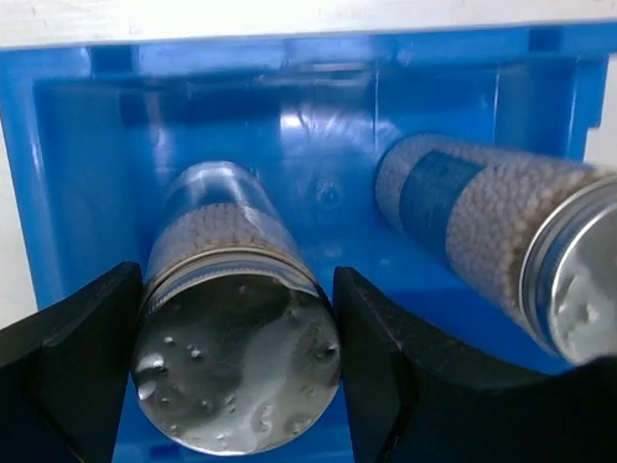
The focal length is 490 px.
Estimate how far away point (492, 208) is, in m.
0.162
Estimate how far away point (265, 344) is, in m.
0.120
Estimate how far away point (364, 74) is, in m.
0.258
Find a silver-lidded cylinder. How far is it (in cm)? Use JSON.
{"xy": [236, 373], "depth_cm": 12.2}
